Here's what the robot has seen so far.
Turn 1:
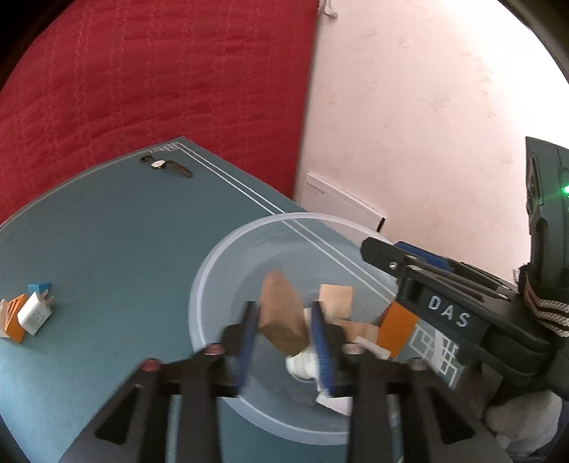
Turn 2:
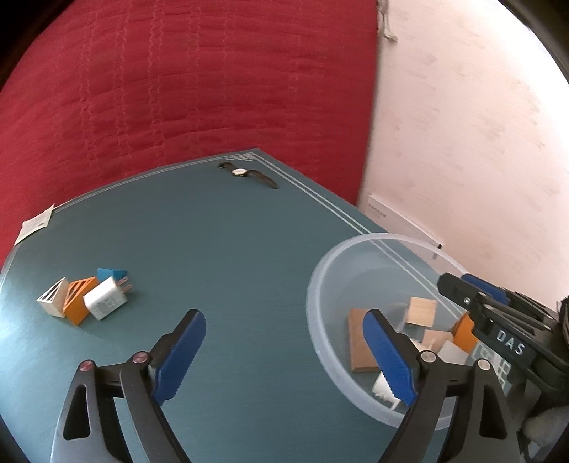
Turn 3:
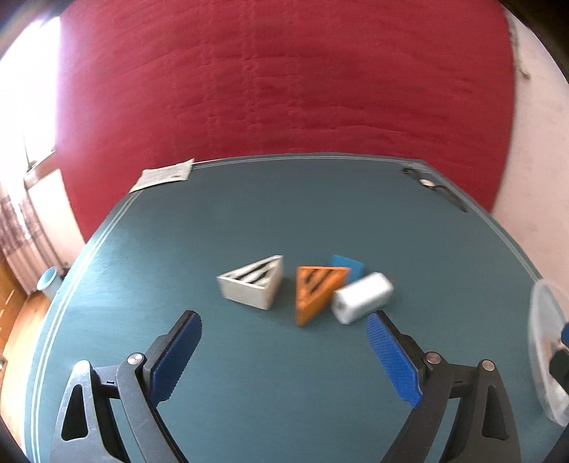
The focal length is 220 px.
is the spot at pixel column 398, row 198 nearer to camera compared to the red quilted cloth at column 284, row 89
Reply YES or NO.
YES.
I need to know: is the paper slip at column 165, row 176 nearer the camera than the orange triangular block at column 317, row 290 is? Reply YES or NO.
NO.
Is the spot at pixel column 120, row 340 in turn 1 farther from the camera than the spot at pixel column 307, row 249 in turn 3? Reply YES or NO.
NO.
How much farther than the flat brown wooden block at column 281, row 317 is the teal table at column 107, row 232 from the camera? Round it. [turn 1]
~13 cm.
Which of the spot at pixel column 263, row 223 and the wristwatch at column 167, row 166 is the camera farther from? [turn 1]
The wristwatch at column 167, row 166.
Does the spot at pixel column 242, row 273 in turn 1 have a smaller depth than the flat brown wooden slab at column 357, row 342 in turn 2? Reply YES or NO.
NO.
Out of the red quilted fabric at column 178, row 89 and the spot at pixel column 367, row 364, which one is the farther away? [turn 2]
The red quilted fabric at column 178, row 89.
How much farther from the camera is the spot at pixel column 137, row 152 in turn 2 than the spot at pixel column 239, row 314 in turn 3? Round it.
26 cm.
